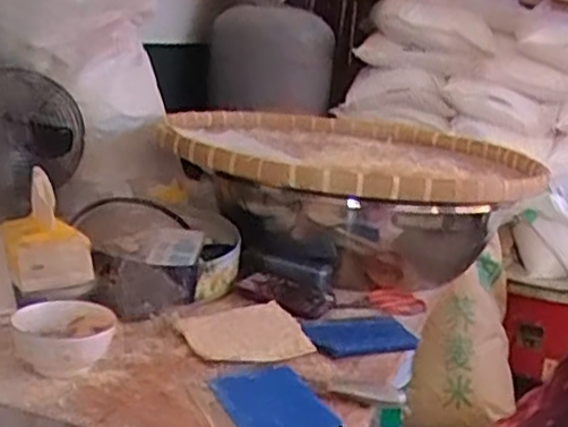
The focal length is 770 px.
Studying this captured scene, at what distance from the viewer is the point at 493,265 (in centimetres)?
190.4

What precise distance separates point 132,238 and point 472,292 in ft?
2.93

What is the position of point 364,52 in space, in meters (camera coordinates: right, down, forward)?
(0.209, -0.416, 1.996)

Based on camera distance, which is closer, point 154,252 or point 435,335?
point 154,252

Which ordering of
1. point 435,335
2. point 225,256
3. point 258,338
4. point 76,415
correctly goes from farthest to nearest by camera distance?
point 435,335 > point 225,256 > point 258,338 > point 76,415

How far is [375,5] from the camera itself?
202.8 cm

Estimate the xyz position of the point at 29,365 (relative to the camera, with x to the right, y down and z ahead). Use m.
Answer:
(-0.291, 0.174, 0.899)

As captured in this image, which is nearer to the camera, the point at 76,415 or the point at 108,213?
the point at 76,415

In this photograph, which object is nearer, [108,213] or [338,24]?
[108,213]

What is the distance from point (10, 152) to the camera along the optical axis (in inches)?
53.70

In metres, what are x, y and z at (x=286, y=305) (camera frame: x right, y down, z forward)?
(0.004, 0.136, 1.151)

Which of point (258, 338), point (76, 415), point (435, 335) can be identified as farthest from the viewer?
point (435, 335)

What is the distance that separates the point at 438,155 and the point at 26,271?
0.81m

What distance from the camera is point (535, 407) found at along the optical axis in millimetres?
343

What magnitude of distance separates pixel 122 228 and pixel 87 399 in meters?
0.49

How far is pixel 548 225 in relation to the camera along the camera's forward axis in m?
1.95

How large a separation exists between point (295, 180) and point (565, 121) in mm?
1185

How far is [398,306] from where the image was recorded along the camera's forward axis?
1.19 m

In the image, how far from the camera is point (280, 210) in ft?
4.17

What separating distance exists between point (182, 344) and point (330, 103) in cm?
126.2

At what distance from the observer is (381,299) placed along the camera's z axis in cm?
121.3

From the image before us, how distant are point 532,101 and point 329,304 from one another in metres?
1.21

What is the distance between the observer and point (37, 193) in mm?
1079
